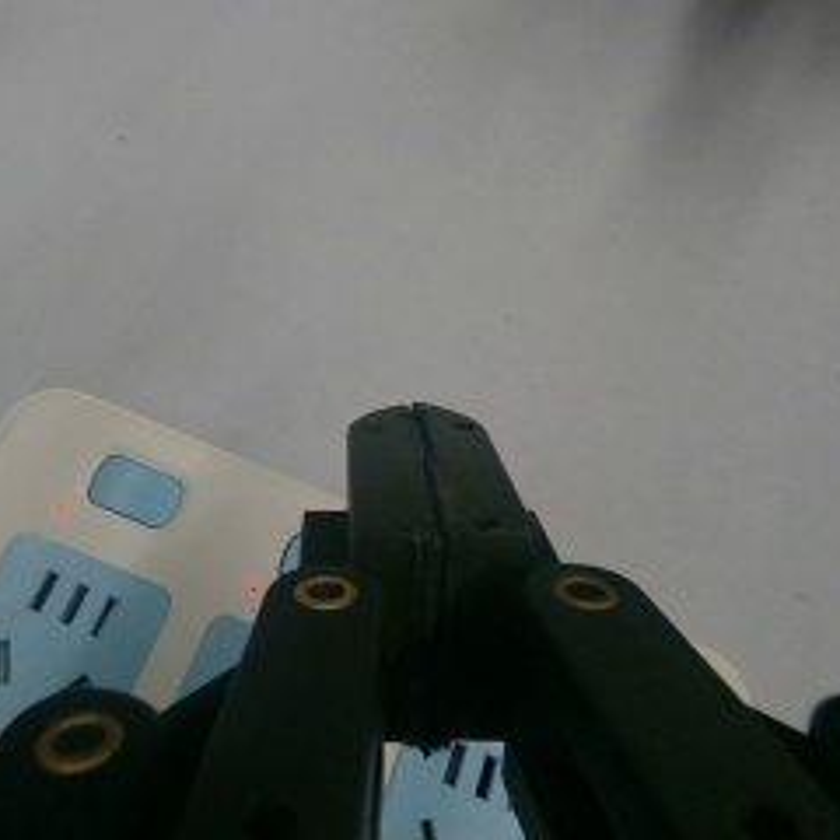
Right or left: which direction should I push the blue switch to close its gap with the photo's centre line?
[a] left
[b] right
[b]
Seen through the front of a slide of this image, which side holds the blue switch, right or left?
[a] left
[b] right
[a]
